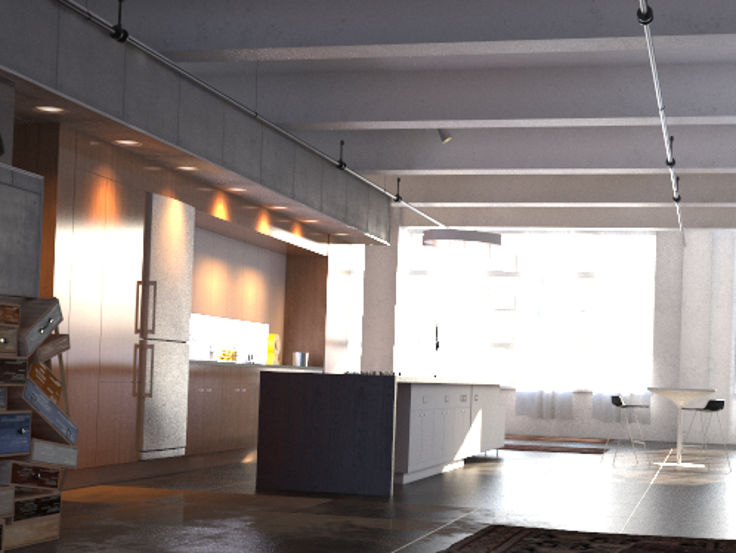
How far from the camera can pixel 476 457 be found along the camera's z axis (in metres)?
16.1

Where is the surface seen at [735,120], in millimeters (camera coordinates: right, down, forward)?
(3436, -1452, 12396)

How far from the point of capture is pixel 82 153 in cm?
998

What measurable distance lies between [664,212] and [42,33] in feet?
46.3

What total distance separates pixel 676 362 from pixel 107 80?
52.5 ft

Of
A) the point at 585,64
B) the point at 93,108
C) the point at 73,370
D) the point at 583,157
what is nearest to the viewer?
the point at 93,108

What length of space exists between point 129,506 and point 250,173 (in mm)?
4224

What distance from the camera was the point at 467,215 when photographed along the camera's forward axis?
21.6 m

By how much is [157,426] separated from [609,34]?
4948 millimetres

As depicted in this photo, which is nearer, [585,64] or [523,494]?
[523,494]

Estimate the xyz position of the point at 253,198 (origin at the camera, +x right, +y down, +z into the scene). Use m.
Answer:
(-1.17, -0.78, 13.40)

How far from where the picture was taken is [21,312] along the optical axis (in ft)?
22.6

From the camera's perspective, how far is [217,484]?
10.9 m

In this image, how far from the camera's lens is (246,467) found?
42.2ft

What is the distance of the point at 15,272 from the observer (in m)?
8.09

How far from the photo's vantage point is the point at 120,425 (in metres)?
10.7

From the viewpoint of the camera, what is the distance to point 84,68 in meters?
8.98

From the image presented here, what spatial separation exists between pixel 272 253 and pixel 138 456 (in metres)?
5.39

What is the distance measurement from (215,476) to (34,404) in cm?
492

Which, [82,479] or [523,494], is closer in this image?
[82,479]

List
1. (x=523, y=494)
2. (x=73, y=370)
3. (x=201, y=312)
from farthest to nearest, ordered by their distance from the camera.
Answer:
(x=201, y=312) > (x=523, y=494) > (x=73, y=370)

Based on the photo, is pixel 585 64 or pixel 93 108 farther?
pixel 585 64

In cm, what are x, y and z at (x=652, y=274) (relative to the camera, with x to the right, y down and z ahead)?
(510, -3, 2356)
